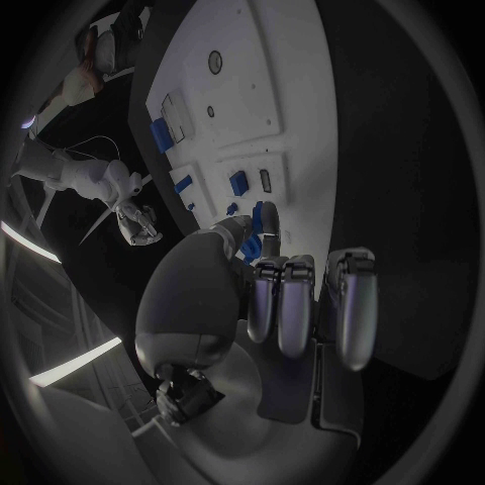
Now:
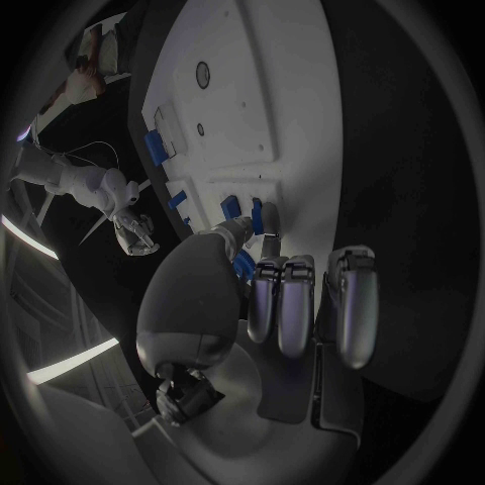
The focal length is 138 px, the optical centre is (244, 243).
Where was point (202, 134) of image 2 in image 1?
[212, 116]
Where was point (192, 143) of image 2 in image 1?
[200, 127]
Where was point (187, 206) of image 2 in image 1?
[192, 191]
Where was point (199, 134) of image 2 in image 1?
[209, 116]
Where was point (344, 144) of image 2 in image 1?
[339, 116]
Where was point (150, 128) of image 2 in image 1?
[154, 118]
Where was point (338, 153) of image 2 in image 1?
[335, 123]
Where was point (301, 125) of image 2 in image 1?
[303, 102]
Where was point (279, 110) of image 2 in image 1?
[284, 91]
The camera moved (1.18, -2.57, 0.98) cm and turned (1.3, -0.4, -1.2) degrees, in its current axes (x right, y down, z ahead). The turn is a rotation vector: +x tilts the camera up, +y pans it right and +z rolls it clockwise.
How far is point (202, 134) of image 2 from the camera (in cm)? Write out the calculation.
Match in image 1: (212, 116)
Lens distortion: too large to triangulate
Estimated depth ≈ 14.0 cm
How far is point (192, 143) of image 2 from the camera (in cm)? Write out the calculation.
Match in image 1: (200, 127)
Lens distortion: too large to triangulate
Estimated depth ≈ 17.6 cm
